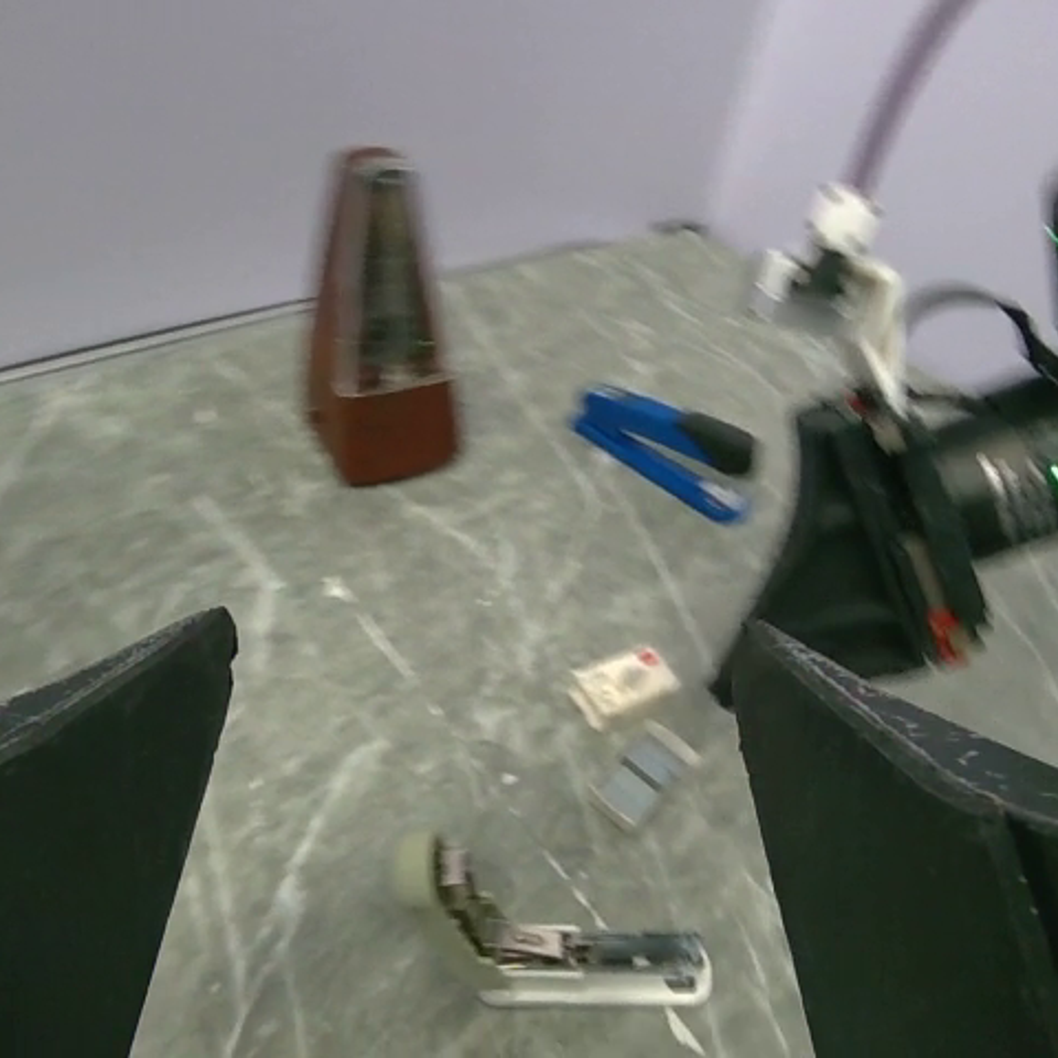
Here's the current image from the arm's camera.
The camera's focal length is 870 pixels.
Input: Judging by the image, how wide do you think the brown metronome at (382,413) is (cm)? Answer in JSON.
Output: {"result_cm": 8.2}
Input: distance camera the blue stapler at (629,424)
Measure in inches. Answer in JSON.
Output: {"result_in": 25.0}
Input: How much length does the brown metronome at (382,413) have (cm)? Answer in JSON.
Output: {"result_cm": 20.3}
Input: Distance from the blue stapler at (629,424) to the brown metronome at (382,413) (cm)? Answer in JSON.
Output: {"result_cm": 18.4}
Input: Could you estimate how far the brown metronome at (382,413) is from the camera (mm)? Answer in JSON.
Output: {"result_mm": 567}
